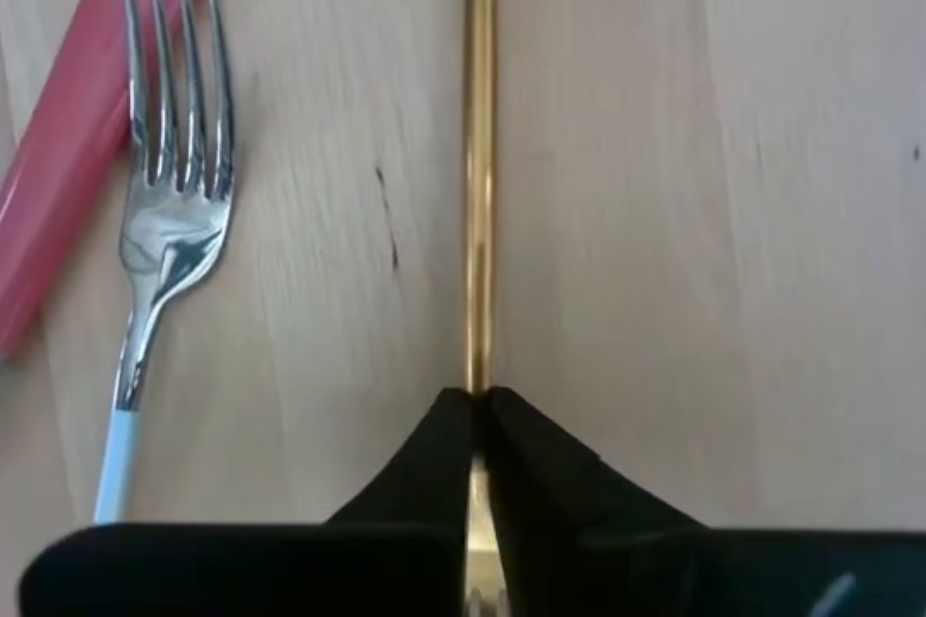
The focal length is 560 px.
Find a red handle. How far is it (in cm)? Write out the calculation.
Position in the image: (76, 131)
Endpoints: (13, 161), (95, 196)
Size in pixels = sqrt((95 - 13)^2 + (196 - 161)^2) = 89 px
Actual size ≈ 1.6 cm
Distance = focal length * actual size / size in pixels = 560 * 1.6 / 89 = 10.1 cm
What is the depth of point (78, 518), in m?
0.115
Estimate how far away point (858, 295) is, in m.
0.108
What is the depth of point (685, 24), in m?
0.107
